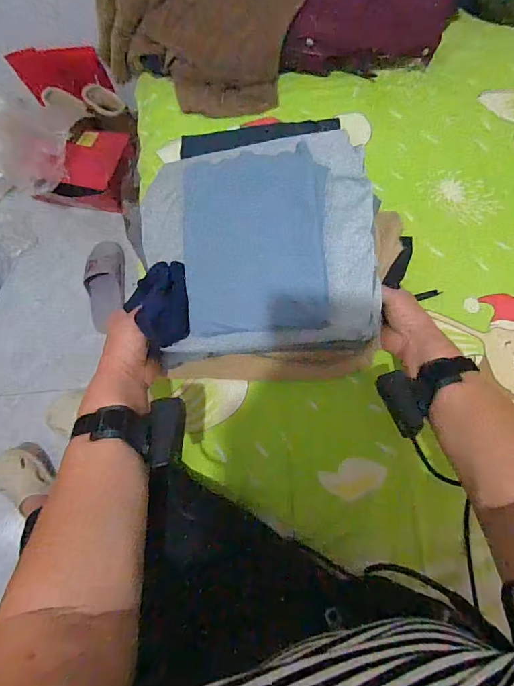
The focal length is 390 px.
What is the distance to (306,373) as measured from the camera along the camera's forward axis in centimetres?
55.1

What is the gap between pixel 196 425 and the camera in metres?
0.543

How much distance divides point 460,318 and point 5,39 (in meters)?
1.430

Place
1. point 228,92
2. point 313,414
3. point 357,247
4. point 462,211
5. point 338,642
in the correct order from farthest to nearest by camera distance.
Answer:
point 228,92 → point 462,211 → point 313,414 → point 357,247 → point 338,642

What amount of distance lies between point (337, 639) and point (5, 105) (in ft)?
4.909

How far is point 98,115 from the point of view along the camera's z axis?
1185 millimetres

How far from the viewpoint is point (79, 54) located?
1239 millimetres

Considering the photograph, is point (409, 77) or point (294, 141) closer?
point (294, 141)

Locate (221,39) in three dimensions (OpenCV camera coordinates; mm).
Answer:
(-59, -515, 629)

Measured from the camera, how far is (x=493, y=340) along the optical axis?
0.546 m

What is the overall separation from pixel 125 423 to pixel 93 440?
0.032 meters

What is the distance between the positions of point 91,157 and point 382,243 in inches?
42.93

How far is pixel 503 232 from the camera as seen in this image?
58.5 centimetres

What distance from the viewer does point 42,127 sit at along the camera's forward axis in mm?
1276

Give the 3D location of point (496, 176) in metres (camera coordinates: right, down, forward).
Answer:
(0.397, -0.276, 0.606)

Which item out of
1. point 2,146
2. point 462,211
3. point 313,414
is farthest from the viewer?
point 2,146

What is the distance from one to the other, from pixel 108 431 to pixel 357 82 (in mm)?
711

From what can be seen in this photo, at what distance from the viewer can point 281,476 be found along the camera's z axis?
0.534 meters

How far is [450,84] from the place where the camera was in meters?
0.676

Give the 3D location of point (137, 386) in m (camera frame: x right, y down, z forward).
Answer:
(-0.126, 0.045, 0.436)

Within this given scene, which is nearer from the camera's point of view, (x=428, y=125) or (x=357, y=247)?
(x=357, y=247)

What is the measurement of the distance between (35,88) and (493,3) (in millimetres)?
1275

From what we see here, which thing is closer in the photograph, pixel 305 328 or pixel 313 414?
pixel 305 328
